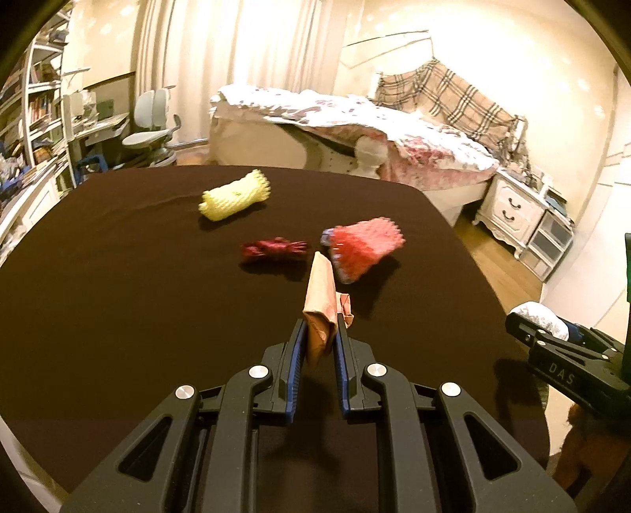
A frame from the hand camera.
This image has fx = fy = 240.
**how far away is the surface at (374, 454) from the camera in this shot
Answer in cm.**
Roughly 11.5 cm.

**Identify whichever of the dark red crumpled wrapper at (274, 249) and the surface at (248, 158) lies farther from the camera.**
The surface at (248, 158).

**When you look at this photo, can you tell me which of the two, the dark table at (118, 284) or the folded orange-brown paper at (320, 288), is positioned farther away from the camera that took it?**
The dark table.

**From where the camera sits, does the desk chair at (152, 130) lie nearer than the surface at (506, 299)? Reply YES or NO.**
NO.

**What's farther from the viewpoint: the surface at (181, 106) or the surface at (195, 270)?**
The surface at (181, 106).

